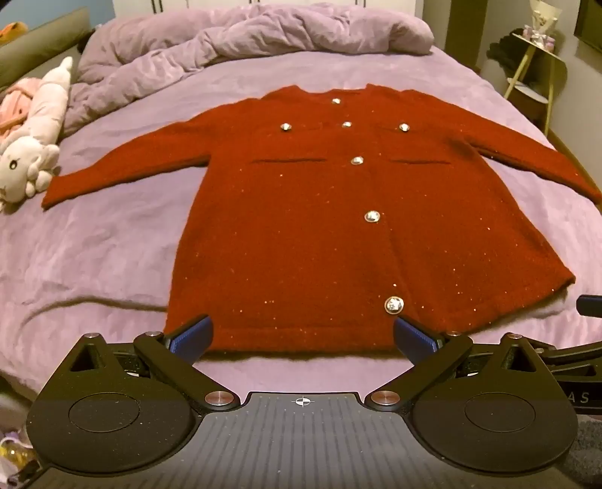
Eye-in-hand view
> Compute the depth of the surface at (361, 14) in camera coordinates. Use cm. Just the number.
75.2
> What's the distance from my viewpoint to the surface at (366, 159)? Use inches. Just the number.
15.4
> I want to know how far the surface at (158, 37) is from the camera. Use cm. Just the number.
81.4
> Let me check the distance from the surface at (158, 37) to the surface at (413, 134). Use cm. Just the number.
111.4
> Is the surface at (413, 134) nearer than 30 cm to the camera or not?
no
